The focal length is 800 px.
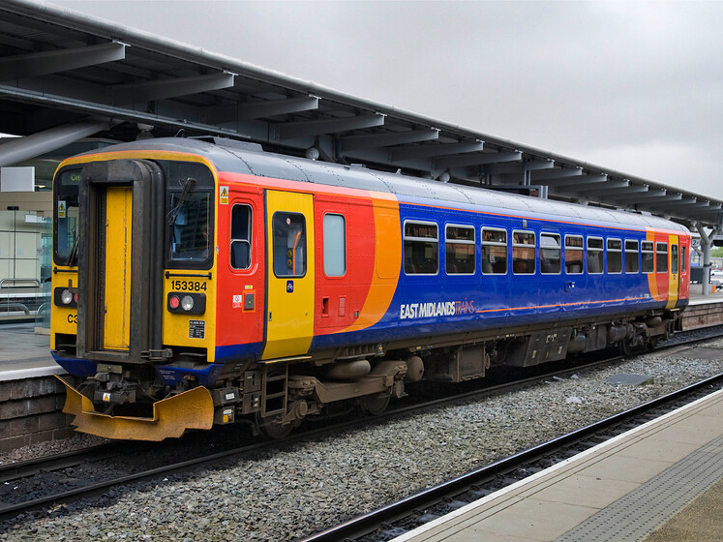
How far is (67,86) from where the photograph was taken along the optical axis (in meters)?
12.9

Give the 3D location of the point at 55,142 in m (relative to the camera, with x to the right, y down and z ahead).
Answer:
(-4.60, -1.93, 12.05)

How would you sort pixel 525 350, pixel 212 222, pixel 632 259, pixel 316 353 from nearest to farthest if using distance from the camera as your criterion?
pixel 212 222
pixel 316 353
pixel 525 350
pixel 632 259

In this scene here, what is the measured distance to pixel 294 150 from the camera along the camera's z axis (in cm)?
1833

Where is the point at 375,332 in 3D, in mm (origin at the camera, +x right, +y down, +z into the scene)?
(174, 791, 10362)

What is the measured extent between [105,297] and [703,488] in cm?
612

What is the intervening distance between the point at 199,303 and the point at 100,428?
1.82 metres

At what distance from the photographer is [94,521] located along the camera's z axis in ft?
21.6

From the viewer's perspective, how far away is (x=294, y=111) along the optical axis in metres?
14.3

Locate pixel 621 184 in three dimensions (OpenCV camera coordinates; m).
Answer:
(8.88, -2.95, 27.55)

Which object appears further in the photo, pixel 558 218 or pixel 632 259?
pixel 632 259

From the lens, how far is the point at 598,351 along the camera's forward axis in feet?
68.3

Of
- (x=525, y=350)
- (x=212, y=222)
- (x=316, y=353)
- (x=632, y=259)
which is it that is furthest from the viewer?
(x=632, y=259)

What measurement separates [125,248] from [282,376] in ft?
7.39

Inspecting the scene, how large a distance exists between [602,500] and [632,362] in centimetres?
1249

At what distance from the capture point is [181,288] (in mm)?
8290

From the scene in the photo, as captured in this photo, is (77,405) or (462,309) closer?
(77,405)

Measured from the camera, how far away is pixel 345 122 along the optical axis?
1598 cm

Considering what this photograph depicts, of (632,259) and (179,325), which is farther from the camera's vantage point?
(632,259)

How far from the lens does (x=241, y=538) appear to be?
250 inches

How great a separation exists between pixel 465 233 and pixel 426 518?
5968mm

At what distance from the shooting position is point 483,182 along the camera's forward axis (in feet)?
77.3

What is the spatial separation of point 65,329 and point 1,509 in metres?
2.74
